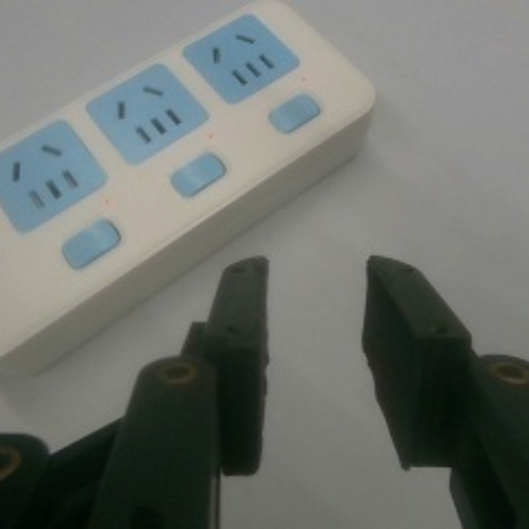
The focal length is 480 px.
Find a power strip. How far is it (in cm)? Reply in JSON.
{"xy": [62, 225], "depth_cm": 15.7}
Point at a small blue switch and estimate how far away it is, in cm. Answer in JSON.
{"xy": [95, 239], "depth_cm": 15.5}
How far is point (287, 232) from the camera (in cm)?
18.9
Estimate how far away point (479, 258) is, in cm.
18.6
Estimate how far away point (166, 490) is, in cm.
5.0
